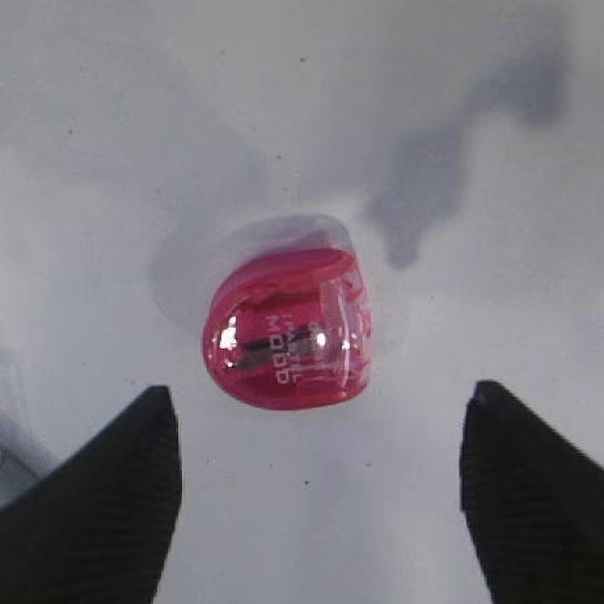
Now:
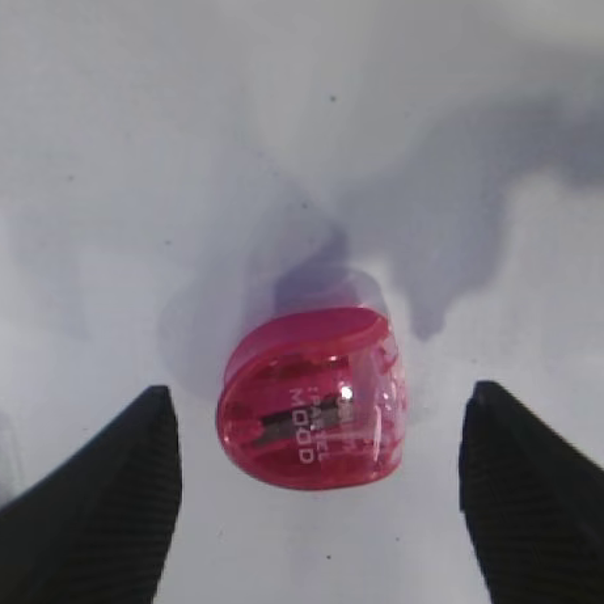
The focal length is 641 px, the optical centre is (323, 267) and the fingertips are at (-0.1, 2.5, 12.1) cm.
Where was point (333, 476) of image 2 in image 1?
[307, 396]
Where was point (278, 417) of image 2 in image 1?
[257, 344]
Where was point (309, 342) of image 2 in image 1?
[282, 277]
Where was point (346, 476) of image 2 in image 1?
[319, 396]
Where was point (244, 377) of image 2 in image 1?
[226, 309]
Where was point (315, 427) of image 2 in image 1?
[290, 351]
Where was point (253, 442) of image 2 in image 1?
[235, 367]
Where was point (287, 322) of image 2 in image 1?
[262, 260]
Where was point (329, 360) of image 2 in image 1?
[301, 292]
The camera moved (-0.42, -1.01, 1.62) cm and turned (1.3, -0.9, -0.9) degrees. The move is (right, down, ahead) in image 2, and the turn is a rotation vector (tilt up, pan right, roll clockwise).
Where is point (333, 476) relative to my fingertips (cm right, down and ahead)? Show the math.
In image 1: (307, 396)
Lens distortion: small
Without the rotation = (307, 396) rotated by (-1.3, 0.9, 0.9) degrees = (315, 411)
Shift in y = 411 − 476 = -65 px
Pixels from centre = 411 − 267 = 144 px
Depth = (focal length × move down − pixels from centre × move ahead) ÷ shift = (641 × (-1.01) − 144 × 1.62) ÷ (-65) = (-647.41 − 233.28) ÷ (-65) = -880.69 ÷ (-65) = 13.5 cm
Right of the camera = (x − centre x) × depth ÷ focal length = (333 − 323) × 13.5 ÷ 641 = 0.2 cm
Down from the camera = (y − centre y) × depth ÷ focal length = (476 − 267) × 13.5 ÷ 641 = 4.4 cm
Offset = (right, down, depth) − fingertips = (0.2, 4.4, 13.5) − (-0.1, 2.5, 12.1) = (0.3, 1.9, 1.4) cm
Between the fingers? no
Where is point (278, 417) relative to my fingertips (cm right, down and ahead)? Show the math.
In image 1: (257, 344)
Lens distortion: small
Without the rotation = (257, 344) rotated by (-1.3, 0.9, 0.9) degrees = (266, 358)
Shift in y = 358 − 417 = -59 px
Pixels from centre = 358 − 267 = 91 px
Depth = (focal length × move down − pixels from centre × move ahead) ÷ shift = (641 × (-1.01) − 91 × 1.62) ÷ (-59) = (-647.41 − 147.42) ÷ (-59) = -794.83 ÷ (-59) = 13.5 cm
Right of the camera = (x − centre x) × depth ÷ focal length = (278 − 323) × 13.5 ÷ 641 = -0.9 cm
Down from the camera = (y − centre y) × depth ÷ focal length = (417 − 267) × 13.5 ÷ 641 = 3.2 cm
Offset = (right, down, depth) − fingertips = (-0.9, 3.2, 13.5) − (-0.1, 2.5, 12.1) = (-0.8, 0.7, 1.4) cm
Between the fingers? maybe
